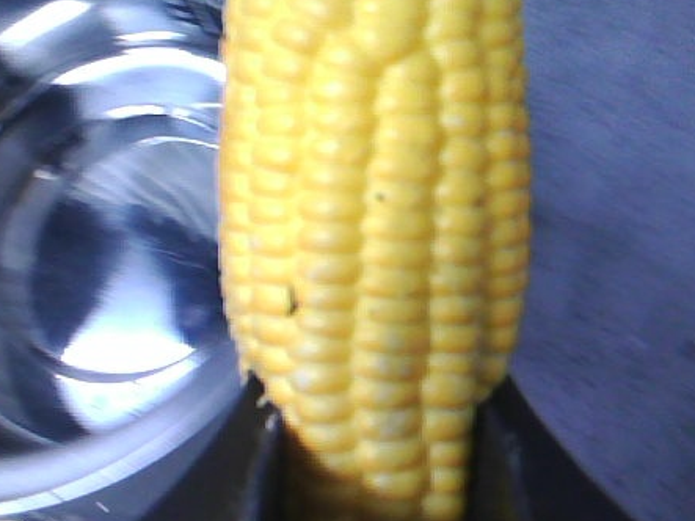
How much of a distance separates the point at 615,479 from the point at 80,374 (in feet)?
0.759

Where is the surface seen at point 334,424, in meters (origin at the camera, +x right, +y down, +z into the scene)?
(-0.001, 0.019, 0.092)

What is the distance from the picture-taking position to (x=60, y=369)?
34.4 cm

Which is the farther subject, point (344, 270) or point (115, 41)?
point (115, 41)

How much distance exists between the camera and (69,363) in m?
0.345

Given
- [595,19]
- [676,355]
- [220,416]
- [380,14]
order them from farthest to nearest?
1. [595,19]
2. [676,355]
3. [220,416]
4. [380,14]

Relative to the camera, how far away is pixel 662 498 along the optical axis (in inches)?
12.52

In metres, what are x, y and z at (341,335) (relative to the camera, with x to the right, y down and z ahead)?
(-0.001, 0.009, 0.092)

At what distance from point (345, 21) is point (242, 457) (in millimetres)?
52

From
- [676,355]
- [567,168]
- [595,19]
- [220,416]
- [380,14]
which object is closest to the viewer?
[380,14]

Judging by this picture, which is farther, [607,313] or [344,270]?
[607,313]

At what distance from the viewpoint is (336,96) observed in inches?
3.52

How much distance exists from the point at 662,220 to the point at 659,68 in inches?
3.29

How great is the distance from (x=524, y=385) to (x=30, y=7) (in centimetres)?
26.8

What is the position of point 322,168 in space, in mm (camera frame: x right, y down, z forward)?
(-3, -11, 91)

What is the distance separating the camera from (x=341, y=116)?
0.294 ft

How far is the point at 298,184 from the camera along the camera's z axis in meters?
0.093

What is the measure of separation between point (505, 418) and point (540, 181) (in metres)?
0.297

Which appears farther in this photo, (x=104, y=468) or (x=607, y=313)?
(x=607, y=313)

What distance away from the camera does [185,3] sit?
0.313m

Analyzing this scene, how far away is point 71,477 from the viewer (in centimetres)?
22.8

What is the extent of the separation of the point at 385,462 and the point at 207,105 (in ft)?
0.954

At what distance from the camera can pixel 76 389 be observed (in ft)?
1.118
